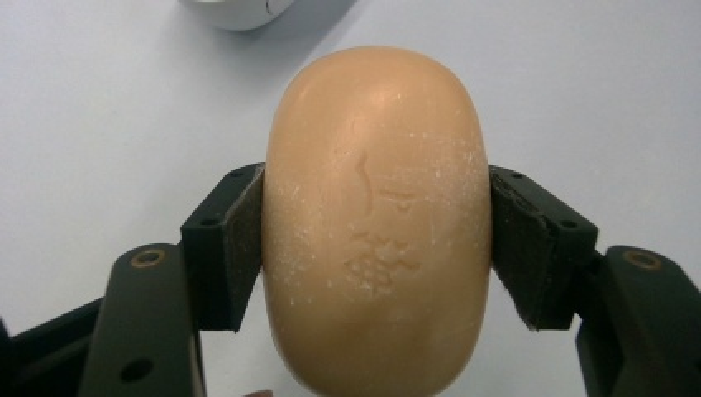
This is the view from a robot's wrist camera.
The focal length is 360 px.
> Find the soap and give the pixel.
(x=377, y=219)
